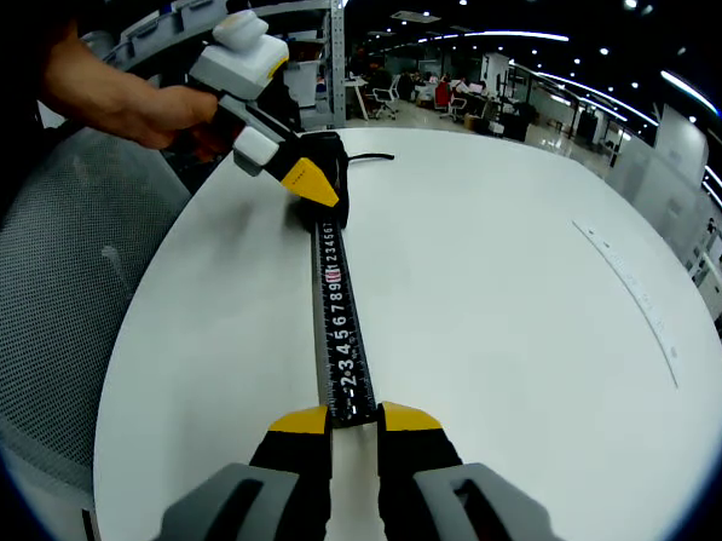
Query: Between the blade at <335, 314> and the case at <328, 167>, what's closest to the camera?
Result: the blade
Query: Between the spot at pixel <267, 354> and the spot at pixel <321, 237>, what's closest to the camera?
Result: the spot at pixel <267, 354>
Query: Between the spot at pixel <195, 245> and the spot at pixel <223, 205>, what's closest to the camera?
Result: the spot at pixel <195, 245>
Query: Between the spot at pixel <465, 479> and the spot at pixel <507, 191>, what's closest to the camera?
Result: the spot at pixel <465, 479>
